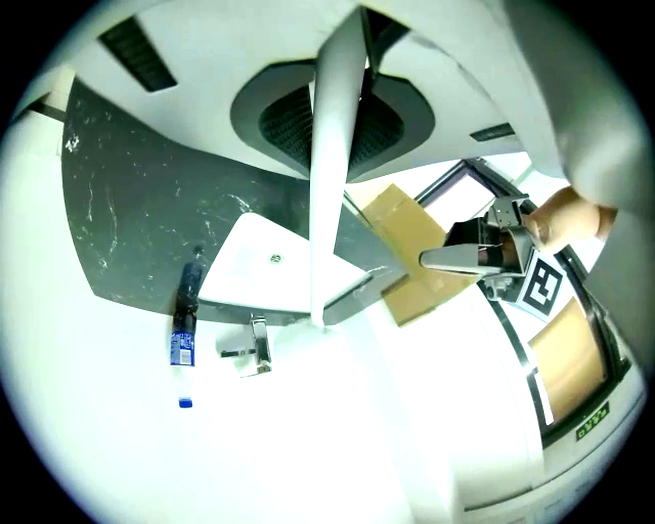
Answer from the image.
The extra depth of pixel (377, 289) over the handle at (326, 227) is 21 inches.
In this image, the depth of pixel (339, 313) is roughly 30 inches.
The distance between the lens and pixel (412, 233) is 45 inches.
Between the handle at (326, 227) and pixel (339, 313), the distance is 28 inches.
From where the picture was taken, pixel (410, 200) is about 49 inches away.
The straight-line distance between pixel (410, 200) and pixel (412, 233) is 14 inches.
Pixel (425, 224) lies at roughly 44 inches from the camera.
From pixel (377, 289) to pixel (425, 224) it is 33 inches.
